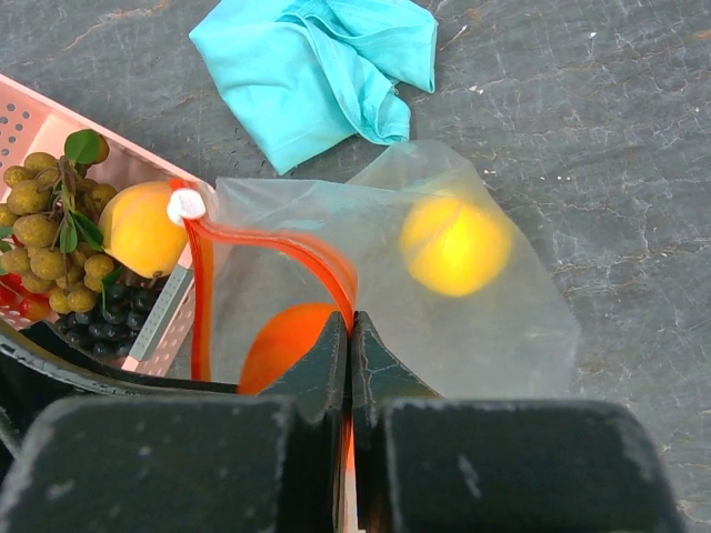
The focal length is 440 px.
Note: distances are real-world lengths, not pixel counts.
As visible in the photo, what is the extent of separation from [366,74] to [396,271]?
6.71 inches

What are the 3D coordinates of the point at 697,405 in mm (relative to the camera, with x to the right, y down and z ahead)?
(264, 107, 332)

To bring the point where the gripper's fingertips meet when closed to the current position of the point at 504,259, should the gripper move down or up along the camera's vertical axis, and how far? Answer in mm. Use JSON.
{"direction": "up", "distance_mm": 24}

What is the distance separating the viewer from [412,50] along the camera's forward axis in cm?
36.1

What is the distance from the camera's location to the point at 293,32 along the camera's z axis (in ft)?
1.148

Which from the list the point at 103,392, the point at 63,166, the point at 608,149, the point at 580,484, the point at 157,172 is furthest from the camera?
the point at 157,172

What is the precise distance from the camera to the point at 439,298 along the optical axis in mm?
369

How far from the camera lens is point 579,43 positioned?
0.377 metres

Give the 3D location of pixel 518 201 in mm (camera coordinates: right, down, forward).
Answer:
(140, -57, 372)

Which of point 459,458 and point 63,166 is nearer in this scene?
point 459,458

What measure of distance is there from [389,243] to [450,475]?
354mm

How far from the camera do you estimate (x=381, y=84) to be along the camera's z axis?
367 mm

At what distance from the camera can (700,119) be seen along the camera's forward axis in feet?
1.161

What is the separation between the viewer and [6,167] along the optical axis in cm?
44.9

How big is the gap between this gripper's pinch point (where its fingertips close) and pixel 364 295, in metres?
0.232

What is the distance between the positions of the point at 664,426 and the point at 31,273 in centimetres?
54.6

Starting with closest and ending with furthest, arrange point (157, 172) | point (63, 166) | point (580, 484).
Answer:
point (580, 484), point (63, 166), point (157, 172)

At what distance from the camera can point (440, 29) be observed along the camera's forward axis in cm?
40.1

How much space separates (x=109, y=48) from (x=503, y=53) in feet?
1.340

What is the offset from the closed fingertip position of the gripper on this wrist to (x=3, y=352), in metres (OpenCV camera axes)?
(-0.096, 0.007, -0.031)

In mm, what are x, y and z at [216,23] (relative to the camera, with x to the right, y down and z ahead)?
(-120, -210, 370)

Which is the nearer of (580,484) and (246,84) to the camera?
(580,484)

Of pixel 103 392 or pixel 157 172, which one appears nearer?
pixel 103 392

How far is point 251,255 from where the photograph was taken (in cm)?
40.8

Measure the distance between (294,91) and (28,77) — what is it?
13.08 inches

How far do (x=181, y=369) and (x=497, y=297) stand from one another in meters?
0.294

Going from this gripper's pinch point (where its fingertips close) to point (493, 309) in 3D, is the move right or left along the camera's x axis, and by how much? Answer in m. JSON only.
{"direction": "right", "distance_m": 0.117}
